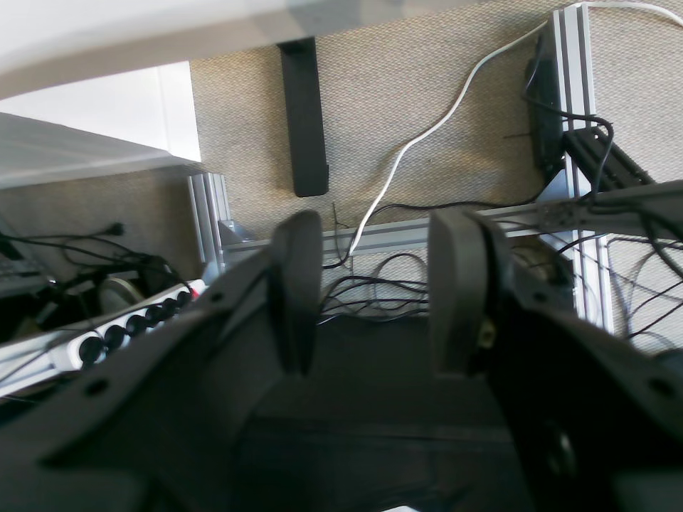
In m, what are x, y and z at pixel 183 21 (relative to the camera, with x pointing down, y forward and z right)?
(-0.070, 0.122, -0.047)

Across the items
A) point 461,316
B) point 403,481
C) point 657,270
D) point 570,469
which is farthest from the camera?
point 657,270

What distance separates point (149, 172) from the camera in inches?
39.52

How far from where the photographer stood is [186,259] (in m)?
0.987

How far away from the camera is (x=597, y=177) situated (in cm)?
50.8

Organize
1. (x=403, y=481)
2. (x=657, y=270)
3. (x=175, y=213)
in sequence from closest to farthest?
(x=403, y=481) < (x=657, y=270) < (x=175, y=213)

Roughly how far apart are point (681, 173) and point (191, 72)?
3.647ft

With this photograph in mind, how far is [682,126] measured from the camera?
27.68 inches

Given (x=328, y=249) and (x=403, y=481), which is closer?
(x=403, y=481)

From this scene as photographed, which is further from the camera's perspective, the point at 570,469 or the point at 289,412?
the point at 289,412

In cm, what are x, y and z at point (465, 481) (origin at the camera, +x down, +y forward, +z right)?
(23.3, 38.3, 12.8)

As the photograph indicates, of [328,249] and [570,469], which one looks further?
[328,249]

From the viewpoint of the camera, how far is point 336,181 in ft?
2.937

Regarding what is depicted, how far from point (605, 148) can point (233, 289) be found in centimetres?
69.1

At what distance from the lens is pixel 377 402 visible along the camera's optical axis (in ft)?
1.523

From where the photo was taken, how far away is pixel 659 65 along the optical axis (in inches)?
27.76

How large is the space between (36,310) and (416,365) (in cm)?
98.9

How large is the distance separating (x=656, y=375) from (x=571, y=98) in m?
0.805

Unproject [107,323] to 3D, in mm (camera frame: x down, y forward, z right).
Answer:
(103, 630, -354)

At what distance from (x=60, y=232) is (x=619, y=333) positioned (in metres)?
1.412

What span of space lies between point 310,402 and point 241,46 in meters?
0.437

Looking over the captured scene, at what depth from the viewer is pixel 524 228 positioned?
73.9cm

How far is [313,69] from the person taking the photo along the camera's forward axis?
844mm
